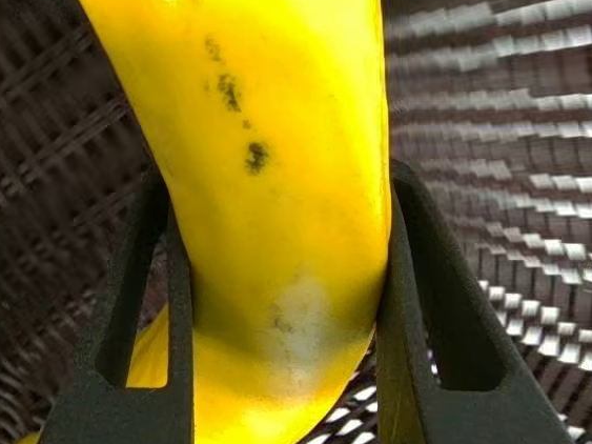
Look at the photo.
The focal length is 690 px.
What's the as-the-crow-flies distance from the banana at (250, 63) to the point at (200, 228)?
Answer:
My estimate is 3.0 centimetres.
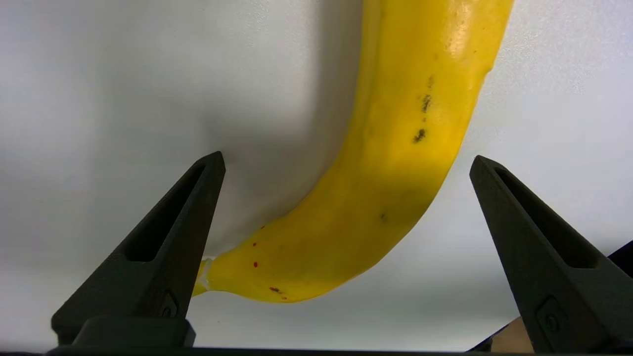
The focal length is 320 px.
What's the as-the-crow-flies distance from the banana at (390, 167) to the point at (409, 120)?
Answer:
My estimate is 1.5 centimetres.
